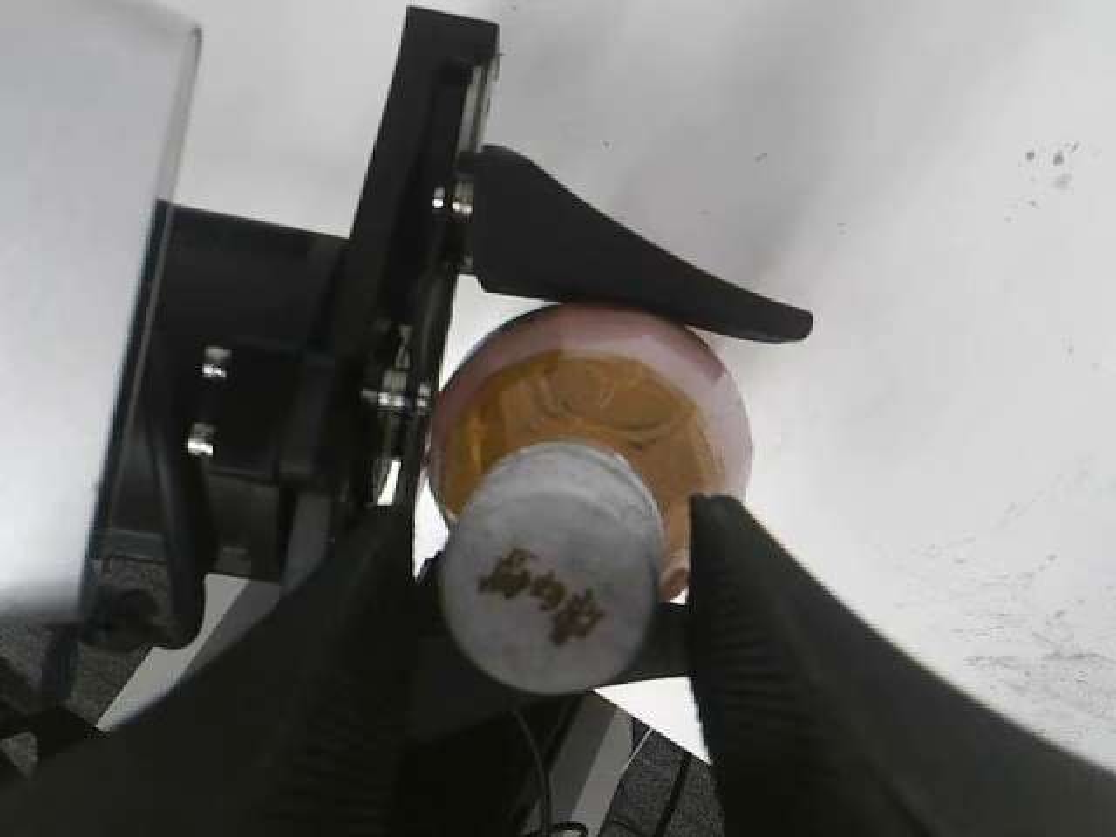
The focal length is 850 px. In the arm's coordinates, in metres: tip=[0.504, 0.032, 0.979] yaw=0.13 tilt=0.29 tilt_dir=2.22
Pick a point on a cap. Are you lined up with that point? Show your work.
Cap: at (550, 595)
Spot straight below the gripper: (554, 565)
Offset right in the image ≈ 0.001 m
Offset up in the image ≈ 0.003 m
Image right, in the arm's axes = (cos(yaw), sin(yaw)) = (cos(0.13), sin(0.13)) = (0.992, 0.130)
Image up, in the arm's axes = (-sin(yaw), cos(yaw)) = (-0.130, 0.992)
Move = offset right × image right + offset up × image up = 0.001 × (0.992, 0.130) + 0.003 × (-0.130, 0.992) = (0.001, 0.003) m
Target = tip + move = (0.504, 0.032) + (0.001, 0.003) = (0.505, 0.035) m
Distance to move = √(0.001² + 0.003²) = 0.003 m
Lined up (within 0.02 m)? 0.003 < 0.02, so yes
